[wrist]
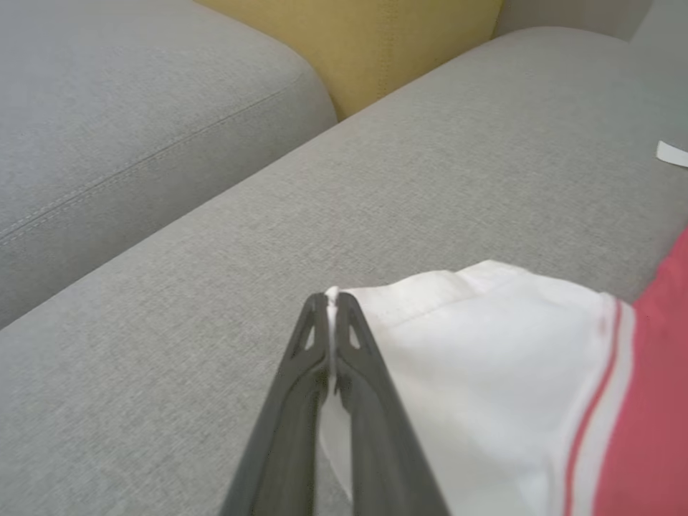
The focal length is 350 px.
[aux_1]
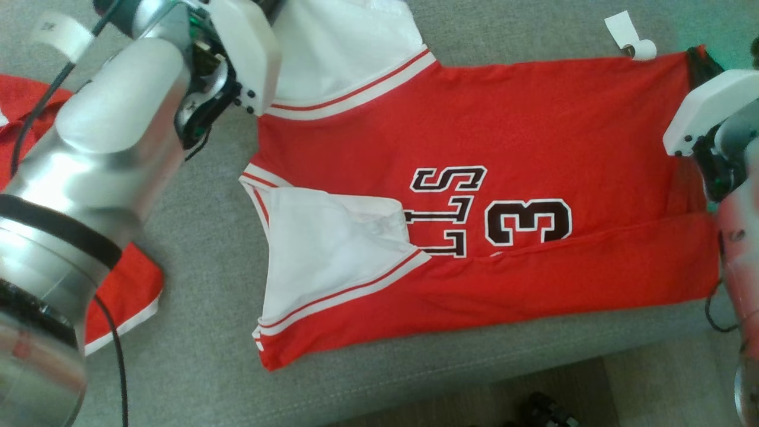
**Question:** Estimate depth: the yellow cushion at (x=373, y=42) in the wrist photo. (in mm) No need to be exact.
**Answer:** 442 millimetres

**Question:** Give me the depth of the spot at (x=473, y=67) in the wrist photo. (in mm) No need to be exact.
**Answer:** 379 millimetres

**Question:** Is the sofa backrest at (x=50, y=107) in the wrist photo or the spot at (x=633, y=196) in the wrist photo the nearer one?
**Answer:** the spot at (x=633, y=196) in the wrist photo

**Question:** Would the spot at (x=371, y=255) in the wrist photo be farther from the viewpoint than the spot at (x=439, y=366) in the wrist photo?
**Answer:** yes

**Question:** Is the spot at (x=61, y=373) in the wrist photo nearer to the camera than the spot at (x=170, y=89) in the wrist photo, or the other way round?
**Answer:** the spot at (x=61, y=373) in the wrist photo

